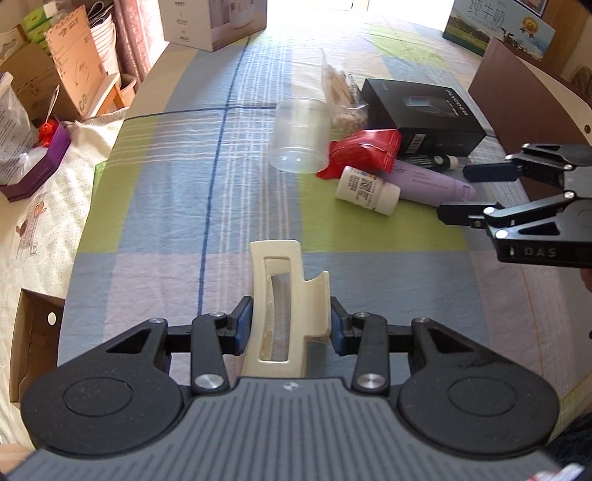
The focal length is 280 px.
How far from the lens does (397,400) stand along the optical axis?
5.2 cm

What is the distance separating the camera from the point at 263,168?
228 mm

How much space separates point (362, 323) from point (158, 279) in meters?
0.141

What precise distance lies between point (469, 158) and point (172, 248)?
0.315 metres

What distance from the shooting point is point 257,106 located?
0.880ft

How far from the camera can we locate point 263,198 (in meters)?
0.213

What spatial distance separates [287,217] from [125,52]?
1532mm

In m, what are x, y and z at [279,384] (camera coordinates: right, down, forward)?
(-0.003, 0.036, 0.060)

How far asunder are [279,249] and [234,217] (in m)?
0.064

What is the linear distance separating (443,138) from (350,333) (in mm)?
223

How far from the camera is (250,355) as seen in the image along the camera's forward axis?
129 mm

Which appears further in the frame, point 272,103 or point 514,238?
point 272,103

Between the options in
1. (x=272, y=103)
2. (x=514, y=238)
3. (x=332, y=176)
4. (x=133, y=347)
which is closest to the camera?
(x=133, y=347)

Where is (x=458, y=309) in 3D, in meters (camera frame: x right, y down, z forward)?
(0.127, 0.056, 0.175)

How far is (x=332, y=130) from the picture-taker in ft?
0.797

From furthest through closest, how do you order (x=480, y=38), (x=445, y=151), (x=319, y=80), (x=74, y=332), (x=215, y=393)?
(x=480, y=38)
(x=319, y=80)
(x=445, y=151)
(x=74, y=332)
(x=215, y=393)

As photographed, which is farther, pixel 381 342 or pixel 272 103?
pixel 272 103

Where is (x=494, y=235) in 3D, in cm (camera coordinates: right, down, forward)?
(11.8, 0.0, 12.7)

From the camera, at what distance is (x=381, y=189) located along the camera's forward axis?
0.194 m

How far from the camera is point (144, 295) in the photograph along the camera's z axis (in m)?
0.169

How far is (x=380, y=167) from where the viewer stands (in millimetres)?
191

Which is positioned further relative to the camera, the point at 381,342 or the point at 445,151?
the point at 445,151

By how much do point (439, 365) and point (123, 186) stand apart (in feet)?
0.841
